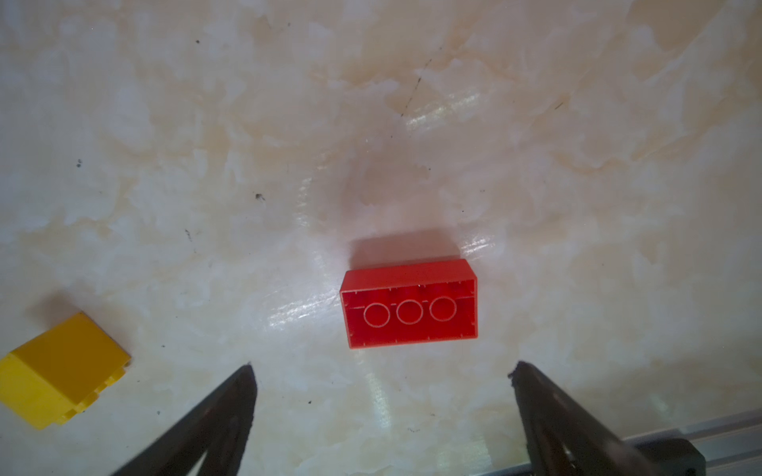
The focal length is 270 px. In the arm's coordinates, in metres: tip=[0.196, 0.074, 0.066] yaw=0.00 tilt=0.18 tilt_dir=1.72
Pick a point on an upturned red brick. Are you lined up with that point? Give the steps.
Upturned red brick: at (409, 305)
Going straight down, the gripper lands at: (385, 320)
Error right in the image ≈ 0.012 m
Error up in the image ≈ 0.006 m
Image right, in the arm's axes = (cos(yaw), sin(yaw)) = (cos(0.00), sin(0.00)) = (1.000, 0.000)
Image up, in the arm's axes = (-sin(yaw), cos(yaw)) = (0.000, 1.000)
Move = error right · image right + error up · image up = 0.012 · (1.000, 0.000) + 0.006 · (0.000, 1.000) = (0.012, 0.006) m
Target = tip + move = (0.196, 0.074) + (0.012, 0.006) = (0.208, 0.080) m
Distance to move = √(0.012² + 0.006²) = 0.013 m
Lined up (within 0.02 m)? 0.013 < 0.02, so yes
